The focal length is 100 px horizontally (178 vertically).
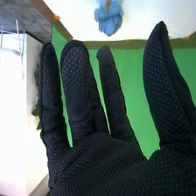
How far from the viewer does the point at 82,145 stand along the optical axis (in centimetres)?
8.4

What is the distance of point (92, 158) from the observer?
8.0cm

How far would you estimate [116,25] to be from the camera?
16.0cm

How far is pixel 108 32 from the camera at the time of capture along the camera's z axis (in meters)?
0.16

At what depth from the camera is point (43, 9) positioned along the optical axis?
0.19m

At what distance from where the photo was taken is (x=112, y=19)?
158 millimetres

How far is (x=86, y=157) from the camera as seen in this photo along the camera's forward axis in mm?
81
